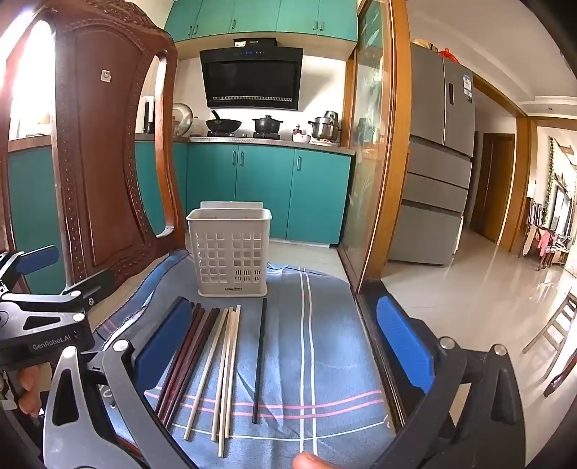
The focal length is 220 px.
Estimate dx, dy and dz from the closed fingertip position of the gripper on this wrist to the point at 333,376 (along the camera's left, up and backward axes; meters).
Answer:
(-0.062, -0.148, -0.111)

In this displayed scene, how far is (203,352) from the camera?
0.879ft

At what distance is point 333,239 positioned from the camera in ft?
5.774

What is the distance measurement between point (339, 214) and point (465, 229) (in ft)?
10.617

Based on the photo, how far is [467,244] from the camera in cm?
233.5

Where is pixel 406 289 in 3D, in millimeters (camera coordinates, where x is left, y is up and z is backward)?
(-801, -360, -1281)

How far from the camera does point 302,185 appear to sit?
5.300 ft

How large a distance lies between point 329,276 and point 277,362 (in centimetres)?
27.1

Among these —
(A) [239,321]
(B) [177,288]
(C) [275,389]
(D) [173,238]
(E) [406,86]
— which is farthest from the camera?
(E) [406,86]

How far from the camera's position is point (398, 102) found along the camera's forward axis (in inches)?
38.39

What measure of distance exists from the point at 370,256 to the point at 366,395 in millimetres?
974

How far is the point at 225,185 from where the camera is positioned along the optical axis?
163.4 cm

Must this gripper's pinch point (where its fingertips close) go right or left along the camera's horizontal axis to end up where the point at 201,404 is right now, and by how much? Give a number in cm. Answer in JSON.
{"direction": "left", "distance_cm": 9.7}

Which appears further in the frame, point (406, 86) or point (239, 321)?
point (406, 86)

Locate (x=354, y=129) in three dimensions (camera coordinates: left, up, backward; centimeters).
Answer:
(-55.7, 84.3, -158.4)

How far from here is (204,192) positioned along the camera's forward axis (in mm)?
1655

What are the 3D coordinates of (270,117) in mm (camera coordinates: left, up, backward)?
(125, 994, -1693)

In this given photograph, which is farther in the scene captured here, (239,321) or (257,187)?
(257,187)

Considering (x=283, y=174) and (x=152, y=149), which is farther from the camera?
(x=283, y=174)

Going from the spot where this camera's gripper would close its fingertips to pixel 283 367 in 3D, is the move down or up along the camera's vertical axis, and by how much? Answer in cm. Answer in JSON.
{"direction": "down", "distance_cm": 13.9}

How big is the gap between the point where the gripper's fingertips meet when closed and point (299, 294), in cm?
29.8

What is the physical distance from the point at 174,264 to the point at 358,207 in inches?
47.66

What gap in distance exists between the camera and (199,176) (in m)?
1.615

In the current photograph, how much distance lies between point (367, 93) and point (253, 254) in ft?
4.873

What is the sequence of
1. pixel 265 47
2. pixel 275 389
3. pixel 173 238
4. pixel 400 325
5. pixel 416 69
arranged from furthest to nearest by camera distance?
pixel 265 47 → pixel 416 69 → pixel 173 238 → pixel 275 389 → pixel 400 325

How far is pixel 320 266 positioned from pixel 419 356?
144.1 centimetres

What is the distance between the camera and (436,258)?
1578mm
